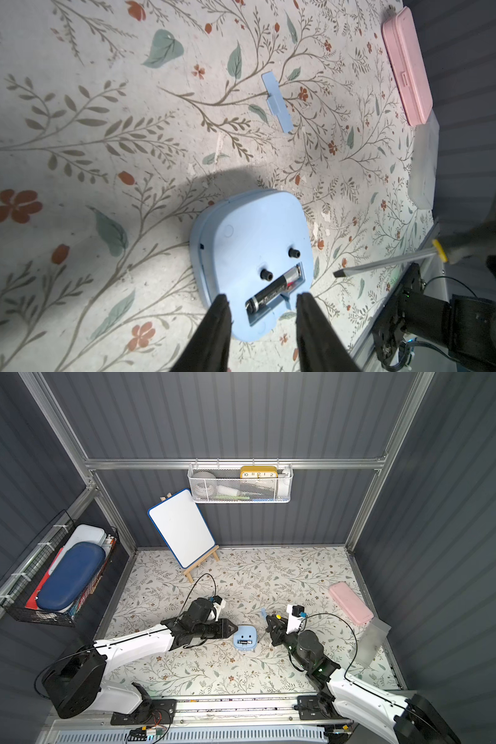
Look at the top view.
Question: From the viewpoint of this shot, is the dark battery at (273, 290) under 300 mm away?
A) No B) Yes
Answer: B

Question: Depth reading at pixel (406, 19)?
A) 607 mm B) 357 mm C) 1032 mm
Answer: B

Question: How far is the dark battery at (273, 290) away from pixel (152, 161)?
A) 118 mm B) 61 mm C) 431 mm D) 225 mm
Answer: A

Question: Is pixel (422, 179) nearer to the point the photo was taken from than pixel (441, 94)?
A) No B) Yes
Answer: B

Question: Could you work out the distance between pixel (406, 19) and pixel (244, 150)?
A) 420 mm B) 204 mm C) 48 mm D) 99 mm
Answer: A

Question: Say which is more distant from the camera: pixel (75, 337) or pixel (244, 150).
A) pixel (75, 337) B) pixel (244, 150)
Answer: B

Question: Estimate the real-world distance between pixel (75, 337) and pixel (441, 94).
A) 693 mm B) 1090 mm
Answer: A

